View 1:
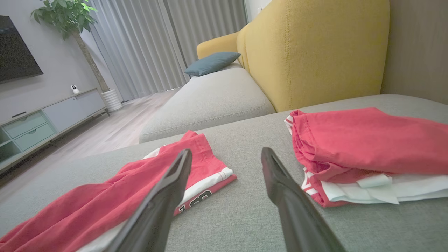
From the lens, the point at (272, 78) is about 24.8 inches away.
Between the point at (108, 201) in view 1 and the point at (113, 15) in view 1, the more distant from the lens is the point at (113, 15) in view 1.
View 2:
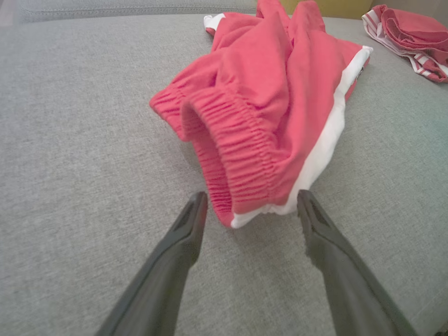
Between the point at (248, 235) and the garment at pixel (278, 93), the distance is 3.1 inches.
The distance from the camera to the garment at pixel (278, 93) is 4.2 inches.
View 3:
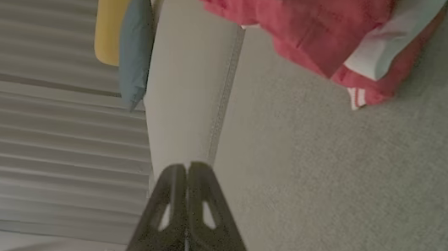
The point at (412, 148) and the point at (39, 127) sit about 161.1 inches from each other.
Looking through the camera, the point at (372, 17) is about 6.1 inches away.
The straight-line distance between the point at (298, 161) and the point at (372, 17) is 4.7 inches.
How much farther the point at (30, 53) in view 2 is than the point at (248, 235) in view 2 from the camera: 3.9 inches.
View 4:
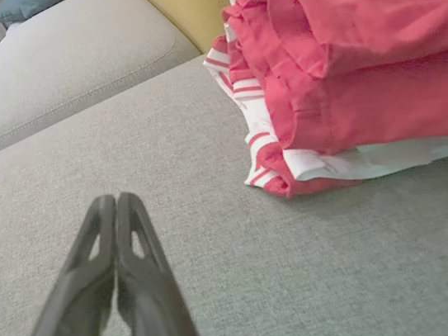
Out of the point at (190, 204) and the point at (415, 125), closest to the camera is the point at (415, 125).
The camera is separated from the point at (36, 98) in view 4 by 25.2 inches.
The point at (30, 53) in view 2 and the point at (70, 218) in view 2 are 7.7 inches apart.
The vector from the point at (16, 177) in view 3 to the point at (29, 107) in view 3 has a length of 28.8 inches.
